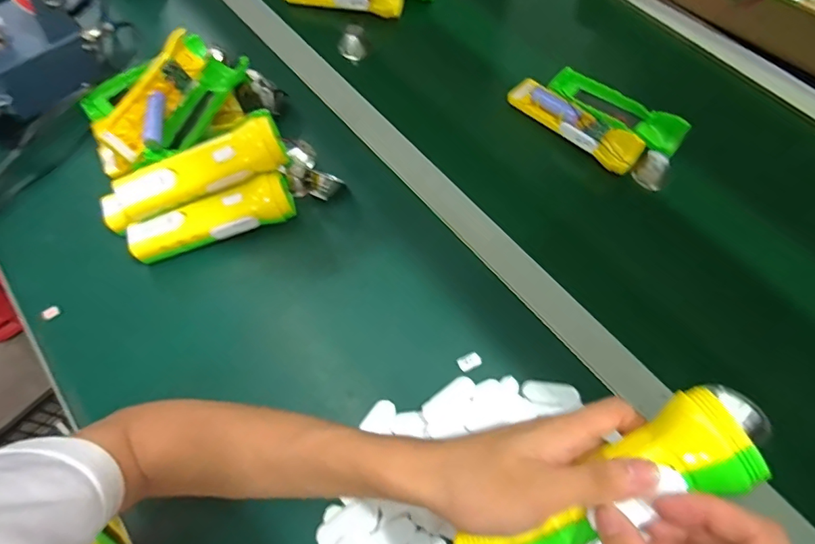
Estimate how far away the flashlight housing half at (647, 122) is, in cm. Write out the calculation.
Opposite edges: (549, 81), (683, 141)
Physical size: about 17.3 cm
Size in the image = sqrt((683 - 549)^2 + (141 - 81)^2) = 147 px
Focal length: about 480 px
Distance from the camera = focal length * physical size / size in the image = 480 * 17.3 / 147 = 56.5 cm
